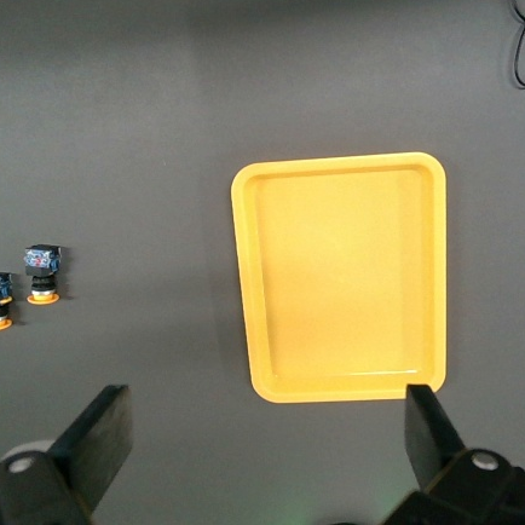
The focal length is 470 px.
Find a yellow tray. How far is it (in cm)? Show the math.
Pixel: (341, 235)
Opposite edges: (241, 285), (444, 272)
Span in pixels = √((444 - 241)² + (285 - 272)²) = 203 px
Real span ≈ 26.4 cm
Depth = focal length × real span / span in pixels = 470 × 26.4 / 203 = 61.1 cm
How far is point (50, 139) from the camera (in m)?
0.62
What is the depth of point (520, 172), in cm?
59.3
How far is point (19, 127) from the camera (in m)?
0.62
